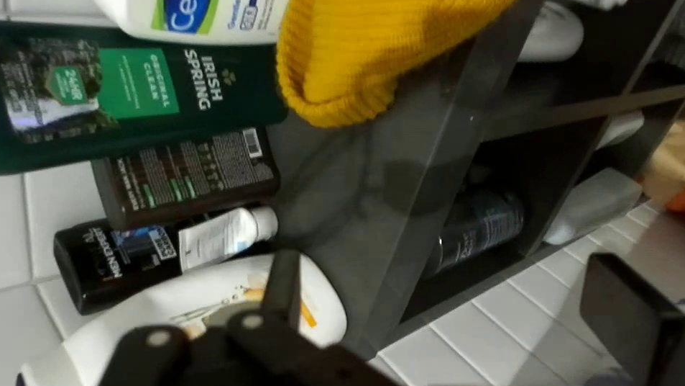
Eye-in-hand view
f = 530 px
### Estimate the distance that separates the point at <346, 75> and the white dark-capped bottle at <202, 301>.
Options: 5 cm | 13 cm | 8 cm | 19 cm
19 cm

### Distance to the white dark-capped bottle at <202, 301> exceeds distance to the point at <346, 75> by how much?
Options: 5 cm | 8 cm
8 cm

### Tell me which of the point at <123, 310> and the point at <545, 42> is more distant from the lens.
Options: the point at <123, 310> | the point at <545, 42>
the point at <545, 42>

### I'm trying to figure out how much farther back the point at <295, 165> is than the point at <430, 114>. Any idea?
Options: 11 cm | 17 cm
11 cm

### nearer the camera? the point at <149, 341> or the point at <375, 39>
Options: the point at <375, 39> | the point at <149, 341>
the point at <149, 341>

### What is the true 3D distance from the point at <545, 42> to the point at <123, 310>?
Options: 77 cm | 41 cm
41 cm

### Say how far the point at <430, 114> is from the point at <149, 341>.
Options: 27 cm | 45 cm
27 cm

